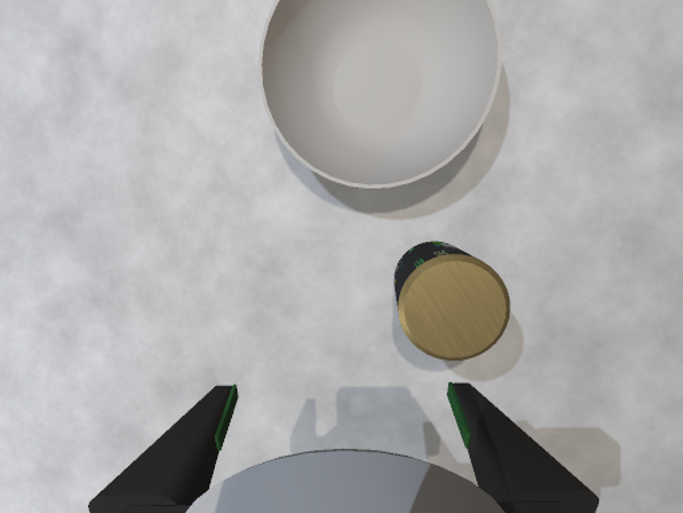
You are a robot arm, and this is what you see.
The z-distance from the camera to the spot at pixel (176, 301) is 387 millimetres.
Relative to the camera, the bowl at (379, 83) sits at a depth of 333 millimetres.
Between the spot at pixel (519, 251) and the spot at pixel (344, 92), the distance is 218 millimetres.
The z-distance from the camera to the can at (450, 301) is 245 millimetres.
